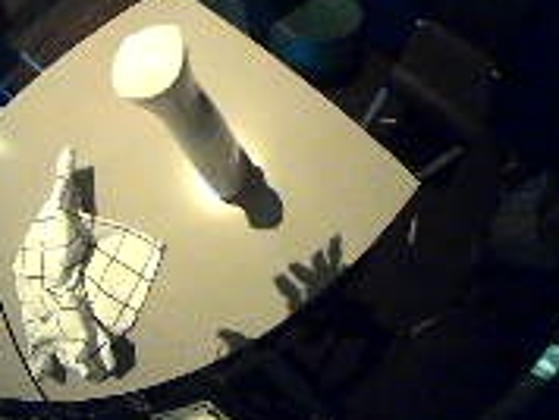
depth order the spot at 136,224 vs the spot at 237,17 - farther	the spot at 237,17
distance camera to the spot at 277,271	35.3cm
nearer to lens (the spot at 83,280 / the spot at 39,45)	the spot at 83,280
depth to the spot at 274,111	38.2cm
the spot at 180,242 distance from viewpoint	35.7cm
